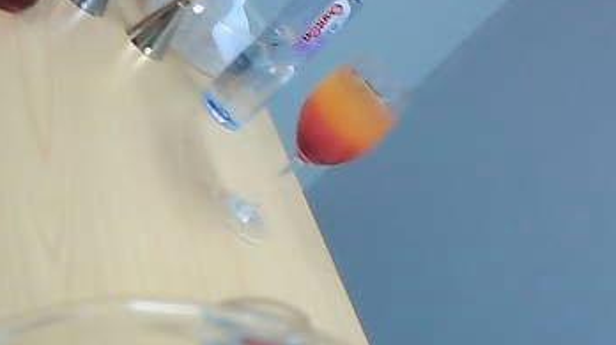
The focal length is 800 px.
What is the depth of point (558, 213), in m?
1.972
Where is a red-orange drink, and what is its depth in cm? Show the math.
Position in the image: (342, 115)
Edges: (302, 158), (372, 88)
Apparent size = √((372 - 302)² + (158 - 88)²) = 99 px
Physical size ≈ 9.1 cm
Distance = focal length × physical size / apparent size = 800 × 9.1 / 99 = 73.5 cm
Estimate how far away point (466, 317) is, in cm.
204.6
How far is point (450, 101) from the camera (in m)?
2.439
